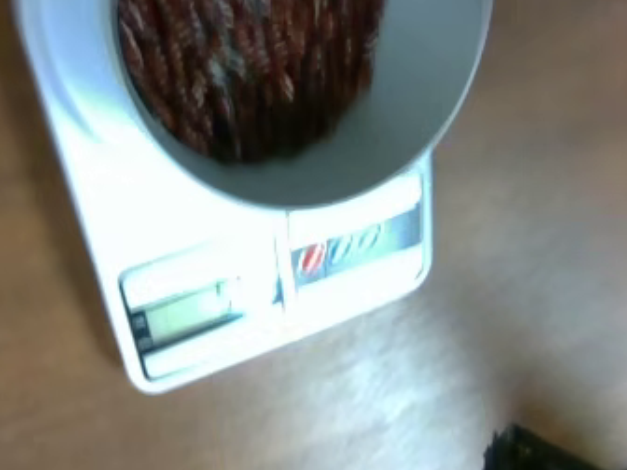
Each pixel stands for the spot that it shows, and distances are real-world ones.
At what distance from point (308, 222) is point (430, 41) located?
87mm

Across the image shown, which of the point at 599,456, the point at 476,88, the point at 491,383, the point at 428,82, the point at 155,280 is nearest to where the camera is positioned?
the point at 428,82

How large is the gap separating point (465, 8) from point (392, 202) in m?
0.098

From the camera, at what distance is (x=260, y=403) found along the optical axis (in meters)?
0.298

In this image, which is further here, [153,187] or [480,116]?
[480,116]

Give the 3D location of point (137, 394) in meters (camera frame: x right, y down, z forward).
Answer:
(-0.080, 0.072, 0.264)

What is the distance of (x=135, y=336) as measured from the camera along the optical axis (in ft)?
0.778

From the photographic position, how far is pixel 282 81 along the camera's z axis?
0.690 feet

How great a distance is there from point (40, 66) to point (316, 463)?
9.44 inches

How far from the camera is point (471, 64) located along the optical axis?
200mm

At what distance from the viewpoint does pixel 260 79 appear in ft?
0.676

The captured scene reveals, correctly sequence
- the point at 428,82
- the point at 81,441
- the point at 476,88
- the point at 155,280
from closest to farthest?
the point at 428,82 < the point at 155,280 < the point at 81,441 < the point at 476,88

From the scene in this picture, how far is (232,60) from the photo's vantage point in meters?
0.199

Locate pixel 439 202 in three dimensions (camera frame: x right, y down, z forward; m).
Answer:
(0.062, -0.016, 0.320)

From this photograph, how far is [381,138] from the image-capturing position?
208 millimetres

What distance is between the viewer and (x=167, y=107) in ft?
0.616

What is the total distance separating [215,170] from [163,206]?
0.047 metres

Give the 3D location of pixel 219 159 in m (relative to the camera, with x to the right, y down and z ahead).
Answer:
(-0.031, -0.025, 0.198)

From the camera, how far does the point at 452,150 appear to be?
0.315m

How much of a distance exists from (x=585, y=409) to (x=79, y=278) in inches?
13.18

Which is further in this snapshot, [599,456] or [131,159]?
[599,456]

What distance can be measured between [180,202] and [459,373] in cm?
20.5
